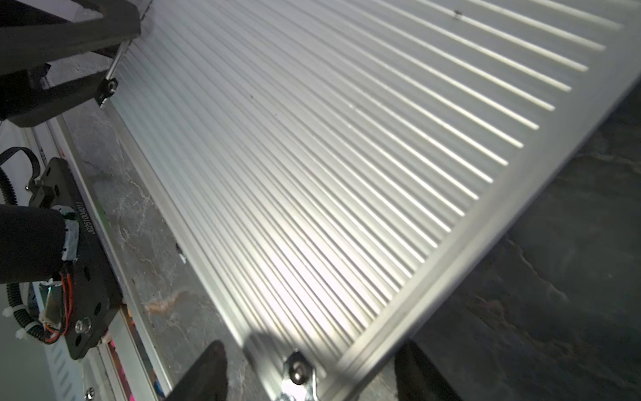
Prompt: How much greater is the camera distance to the point at x=61, y=134 than to the point at x=602, y=347?
Response: The point at x=61, y=134 is more remote from the camera than the point at x=602, y=347 by 20.8 centimeters.

Prompt: How much greater is the camera distance to the point at x=482, y=275 than to the point at x=317, y=123?
Response: The point at x=482, y=275 is more remote from the camera than the point at x=317, y=123 by 2.7 centimeters.

Prompt: How far apart are the point at x=569, y=207 and the point at x=270, y=320 in real space, point to point?
Response: Straight-line distance, the point at x=569, y=207 to the point at x=270, y=320: 11.7 centimeters.

Prompt: What's the as-the-crow-flies distance from the point at x=61, y=134 to the point at x=602, y=347?
Response: The vector from the point at x=61, y=134 to the point at x=602, y=347 has a length of 45.6 centimeters.

Prompt: What depth would a depth sensor at the camera report for the point at x=587, y=297?
Response: The point at x=587, y=297 sits 11.2 centimeters from the camera.

Prompt: Can you tell how far the point at x=569, y=207 is from the camera?
Response: The distance from the camera to the point at x=569, y=207 is 11.7 centimeters.

Prompt: Along the viewing direction, how far away is the point at x=270, y=320?
Response: In this image, the depth of the point at x=270, y=320 is roughly 9.7 centimeters.

Prompt: What's the as-the-crow-flies distance from the point at x=587, y=297 to the point at x=482, y=275?
Response: The direct distance between the point at x=587, y=297 and the point at x=482, y=275 works out to 3.2 centimeters.

